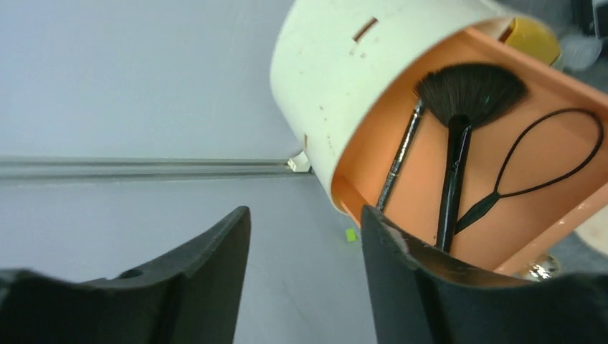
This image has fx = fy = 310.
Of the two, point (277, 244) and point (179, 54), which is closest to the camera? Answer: Point (179, 54).
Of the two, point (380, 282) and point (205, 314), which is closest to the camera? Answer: Point (205, 314).
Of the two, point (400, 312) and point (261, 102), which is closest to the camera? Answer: Point (400, 312).
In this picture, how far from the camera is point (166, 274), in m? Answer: ~0.070 metres.
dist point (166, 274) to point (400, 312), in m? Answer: ~0.061 metres.
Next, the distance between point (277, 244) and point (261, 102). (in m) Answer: ~0.263 metres.
